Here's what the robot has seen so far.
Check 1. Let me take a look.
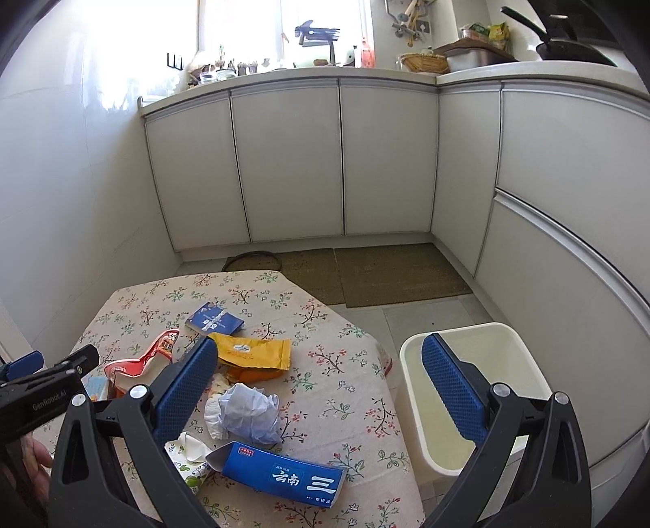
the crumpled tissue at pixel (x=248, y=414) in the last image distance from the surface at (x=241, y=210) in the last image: 35.8 inches.
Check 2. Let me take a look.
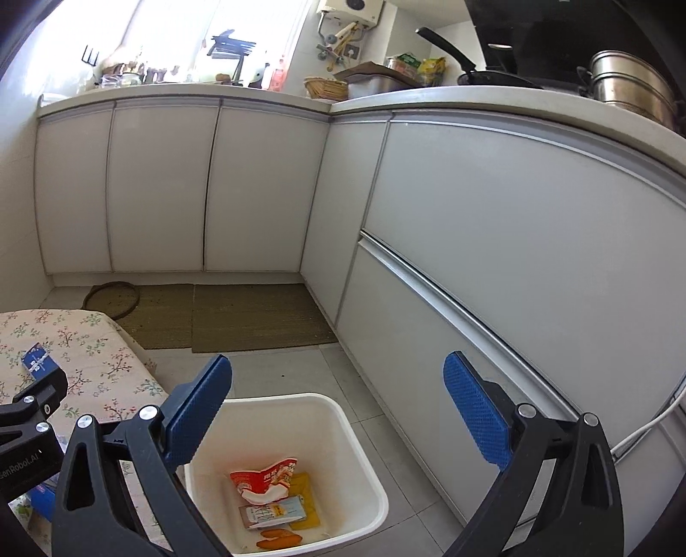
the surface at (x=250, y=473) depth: 14.2 inches.
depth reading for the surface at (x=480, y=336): 14.6 inches.
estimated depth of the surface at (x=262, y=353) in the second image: 31.0 inches.
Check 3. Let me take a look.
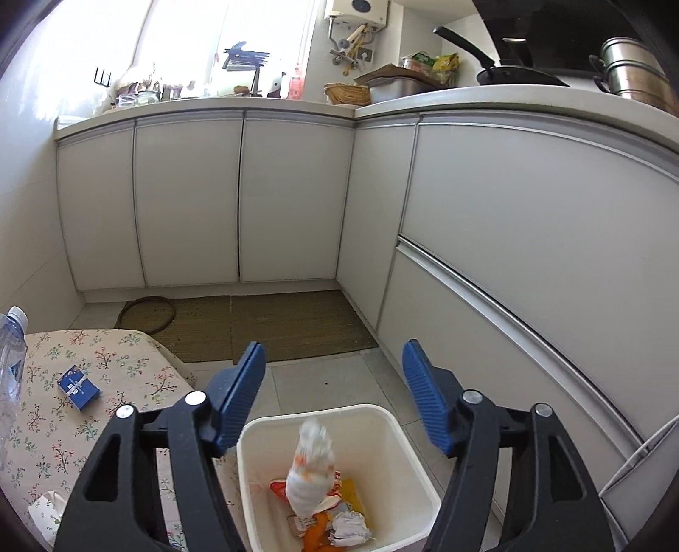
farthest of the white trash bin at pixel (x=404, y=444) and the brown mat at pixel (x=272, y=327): The brown mat.
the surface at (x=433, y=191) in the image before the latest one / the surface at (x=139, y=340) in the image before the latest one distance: 35.9 inches.
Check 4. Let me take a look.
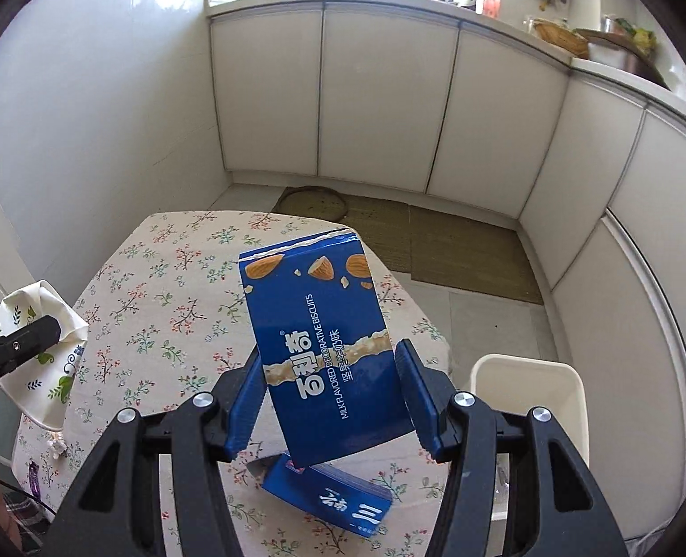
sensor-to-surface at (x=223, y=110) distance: 32.2 inches.
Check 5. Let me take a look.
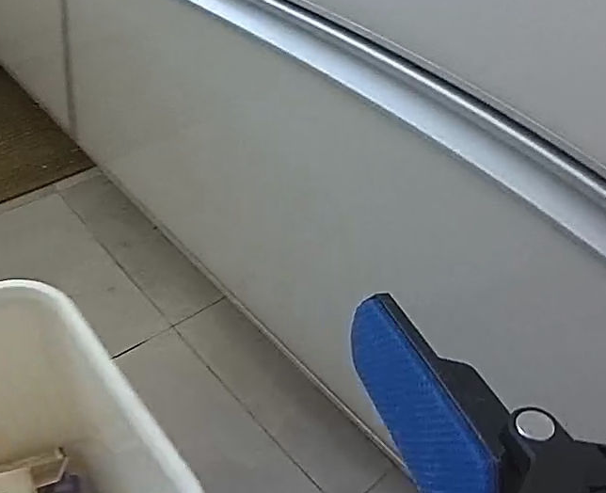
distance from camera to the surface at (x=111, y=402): 12.9 inches.
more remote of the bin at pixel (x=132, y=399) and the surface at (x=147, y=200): The surface at (x=147, y=200).
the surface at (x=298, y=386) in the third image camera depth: 27.7 inches.
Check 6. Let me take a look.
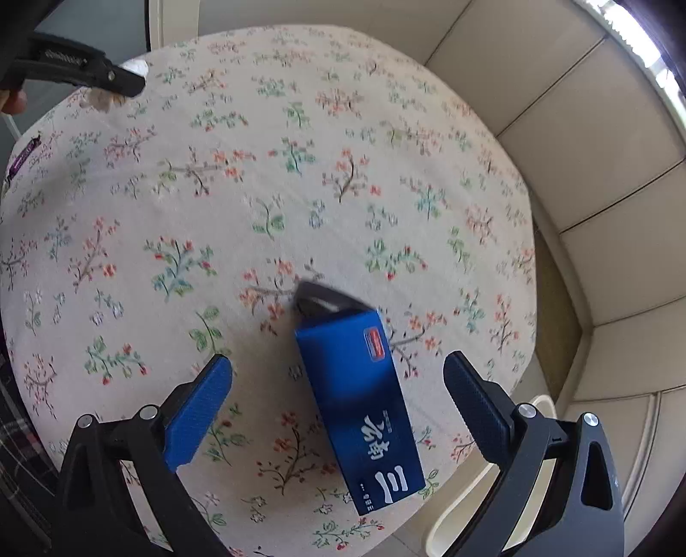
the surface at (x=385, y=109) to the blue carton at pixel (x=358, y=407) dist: 11.9 inches.
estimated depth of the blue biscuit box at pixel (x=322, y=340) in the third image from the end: 4.4 inches.
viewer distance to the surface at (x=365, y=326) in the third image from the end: 4.5 inches.
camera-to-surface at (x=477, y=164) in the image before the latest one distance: 13.1 inches.
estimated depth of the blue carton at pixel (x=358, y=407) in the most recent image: 4.3 inches.
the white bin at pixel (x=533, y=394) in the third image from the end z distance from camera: 13.6 inches.
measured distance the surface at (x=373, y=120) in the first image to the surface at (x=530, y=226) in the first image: 26.3 inches.
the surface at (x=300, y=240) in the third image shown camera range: 39.8 inches.
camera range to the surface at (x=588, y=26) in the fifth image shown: 9.9 inches.
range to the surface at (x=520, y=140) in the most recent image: 25.0 inches.
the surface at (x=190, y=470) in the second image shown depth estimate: 8.4 inches.
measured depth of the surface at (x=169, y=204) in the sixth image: 6.4 inches.
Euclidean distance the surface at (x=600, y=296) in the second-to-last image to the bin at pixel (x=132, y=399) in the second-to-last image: 10.8 inches.
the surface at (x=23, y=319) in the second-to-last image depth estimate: 14.2 inches.
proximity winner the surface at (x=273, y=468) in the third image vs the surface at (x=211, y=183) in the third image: The surface at (x=273, y=468) in the third image.
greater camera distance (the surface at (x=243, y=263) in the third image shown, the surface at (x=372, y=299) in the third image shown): The surface at (x=243, y=263) in the third image shown.
